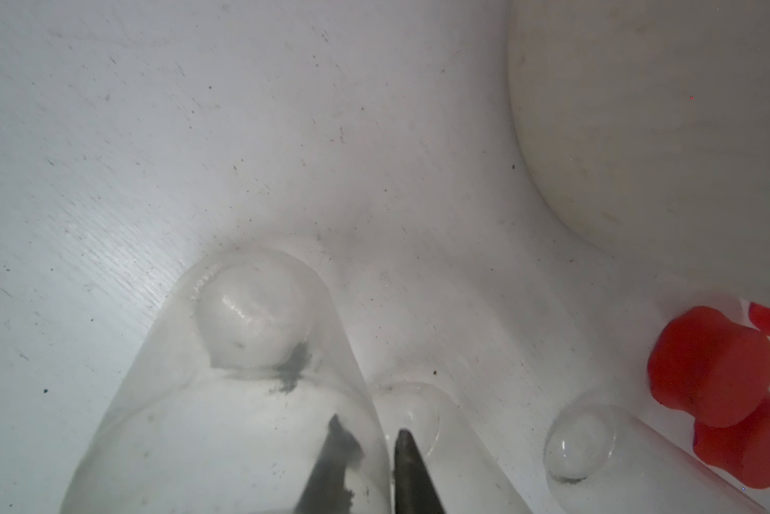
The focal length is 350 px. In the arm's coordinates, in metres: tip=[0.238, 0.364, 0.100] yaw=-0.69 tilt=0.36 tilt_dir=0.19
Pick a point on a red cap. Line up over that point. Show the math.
Red cap: at (711, 362)
Where the gripper would land: (332, 325)
Gap right in the image ≈ 0.229 m
Gap up in the image ≈ -0.031 m
Image right, in the arm's axes = (cos(yaw), sin(yaw)) = (cos(-0.69), sin(-0.69)) = (0.771, -0.637)
Image up, in the arm's axes = (-sin(yaw), cos(yaw)) = (0.637, 0.771)
Move = gap right × image right + gap up × image up = 0.229 × (0.771, -0.637) + (-0.031) × (0.637, 0.771) = (0.157, -0.170) m
New position = tip + move = (0.238, 0.364) + (0.157, -0.170) = (0.395, 0.194) m
Distance to move = √(0.157² + (-0.170)²) = 0.231 m
Lined up before the move (within 0.02 m)? 0.231 ≥ 0.02, so no
